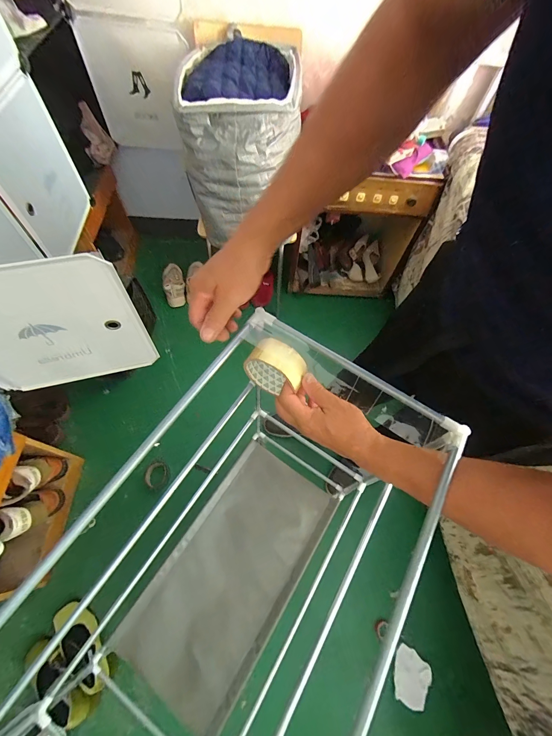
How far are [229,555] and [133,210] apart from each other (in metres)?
1.650

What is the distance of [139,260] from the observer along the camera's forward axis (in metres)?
1.732

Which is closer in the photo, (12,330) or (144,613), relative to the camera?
(12,330)

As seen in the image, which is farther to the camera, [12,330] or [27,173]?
[27,173]

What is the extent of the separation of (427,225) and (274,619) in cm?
137.7

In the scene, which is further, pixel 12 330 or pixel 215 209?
pixel 215 209

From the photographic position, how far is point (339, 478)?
79.3cm

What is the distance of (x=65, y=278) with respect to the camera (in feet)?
1.623

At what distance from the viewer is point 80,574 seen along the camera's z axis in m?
1.040

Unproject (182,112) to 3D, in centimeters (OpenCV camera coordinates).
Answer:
(-24.4, -66.4, 76.8)

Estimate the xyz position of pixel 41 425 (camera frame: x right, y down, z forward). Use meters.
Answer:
(-0.927, 0.225, 1.168)

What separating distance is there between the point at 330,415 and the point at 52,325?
21.92 inches

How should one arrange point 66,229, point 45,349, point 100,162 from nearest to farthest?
point 45,349
point 66,229
point 100,162

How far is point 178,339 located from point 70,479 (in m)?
0.755

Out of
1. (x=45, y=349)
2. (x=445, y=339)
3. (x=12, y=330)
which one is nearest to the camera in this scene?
(x=445, y=339)

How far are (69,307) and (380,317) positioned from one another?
145.9 cm

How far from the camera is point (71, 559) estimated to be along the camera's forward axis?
3.415 ft

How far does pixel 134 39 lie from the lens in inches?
38.37

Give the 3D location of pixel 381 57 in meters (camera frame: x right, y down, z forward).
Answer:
(0.096, -0.283, 0.270)

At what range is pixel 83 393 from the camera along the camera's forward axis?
1.284 m

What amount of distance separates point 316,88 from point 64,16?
85.0 centimetres

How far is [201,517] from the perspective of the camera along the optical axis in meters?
0.740

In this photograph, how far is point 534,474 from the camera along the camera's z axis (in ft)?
0.914
